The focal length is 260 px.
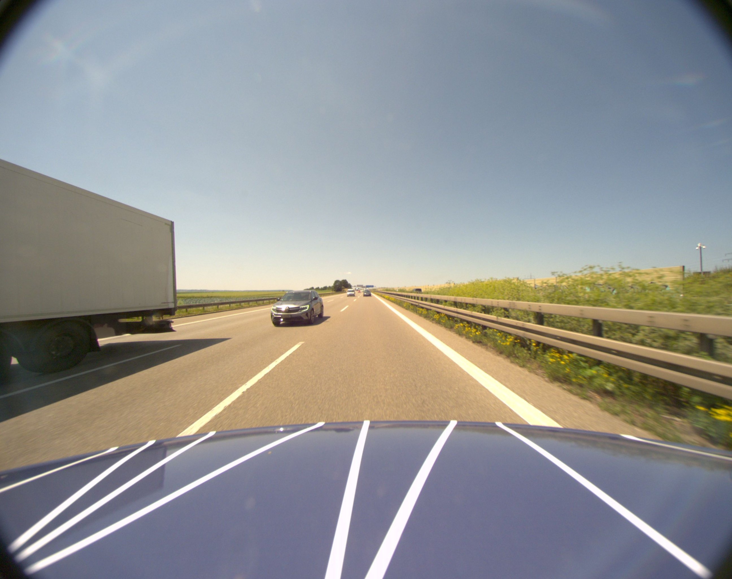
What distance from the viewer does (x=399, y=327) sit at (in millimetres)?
10778

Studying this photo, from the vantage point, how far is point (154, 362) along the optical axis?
6.51 m

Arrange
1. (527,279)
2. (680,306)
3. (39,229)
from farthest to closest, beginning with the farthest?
(527,279) > (39,229) > (680,306)

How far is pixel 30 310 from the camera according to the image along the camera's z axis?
4880 millimetres

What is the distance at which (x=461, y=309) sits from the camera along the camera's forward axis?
414 inches

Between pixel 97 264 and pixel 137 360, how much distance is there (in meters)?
2.57

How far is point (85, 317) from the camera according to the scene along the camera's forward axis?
229 inches

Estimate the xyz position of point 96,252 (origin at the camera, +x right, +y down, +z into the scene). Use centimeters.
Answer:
(-644, -94, 612)

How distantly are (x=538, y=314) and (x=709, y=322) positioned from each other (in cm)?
216

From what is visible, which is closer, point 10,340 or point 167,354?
point 10,340

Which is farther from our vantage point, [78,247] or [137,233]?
[137,233]

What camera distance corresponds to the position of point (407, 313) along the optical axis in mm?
16254

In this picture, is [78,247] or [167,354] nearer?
[78,247]

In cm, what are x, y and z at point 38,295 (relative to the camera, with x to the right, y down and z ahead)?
(-641, 5, 500)

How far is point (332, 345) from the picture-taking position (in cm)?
782

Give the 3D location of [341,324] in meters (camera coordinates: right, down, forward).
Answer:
(-1.22, 1.55, 12.29)

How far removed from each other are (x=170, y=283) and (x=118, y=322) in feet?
6.12

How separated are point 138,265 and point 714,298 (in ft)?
39.2

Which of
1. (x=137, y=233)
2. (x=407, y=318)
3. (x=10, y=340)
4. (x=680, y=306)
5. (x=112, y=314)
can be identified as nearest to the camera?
(x=680, y=306)

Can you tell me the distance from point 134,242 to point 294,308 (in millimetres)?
5748

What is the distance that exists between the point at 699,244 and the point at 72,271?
201 feet

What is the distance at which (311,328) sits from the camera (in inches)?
451

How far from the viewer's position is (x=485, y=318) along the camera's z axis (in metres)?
7.61
